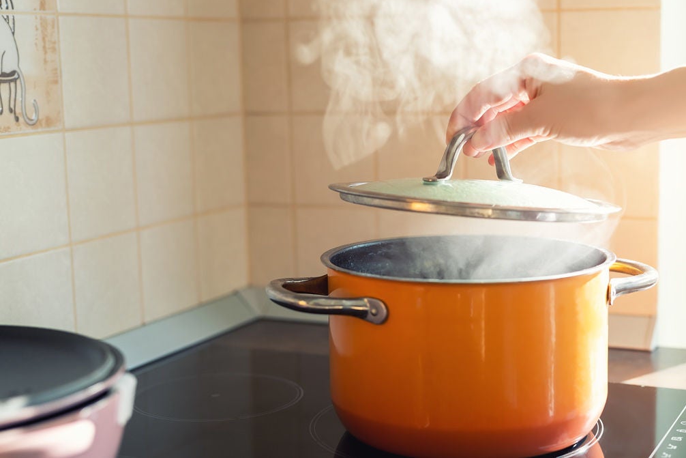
- Which has more distance from the camera: the glass lid @ (474,193) or point (338,162)?
= point (338,162)
- Point (341,392) and point (316,219): which one is nearer to the camera?
= point (341,392)
- I need to know if the pot's left handle @ (320,302) is closer than 65 cm to the camera.
= No.
